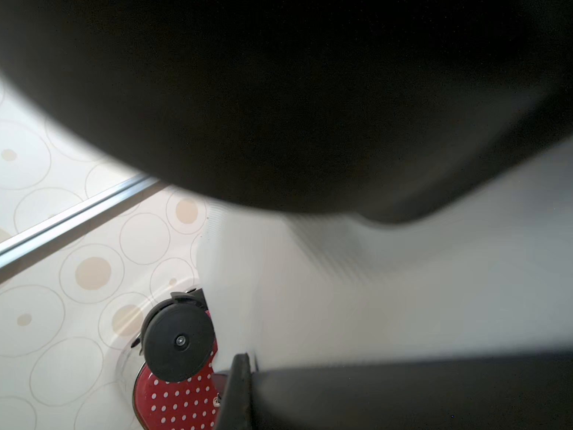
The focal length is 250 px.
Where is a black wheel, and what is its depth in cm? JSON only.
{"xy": [177, 338], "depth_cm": 21.3}
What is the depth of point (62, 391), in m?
0.433
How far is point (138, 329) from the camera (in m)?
0.523
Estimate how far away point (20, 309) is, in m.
0.404
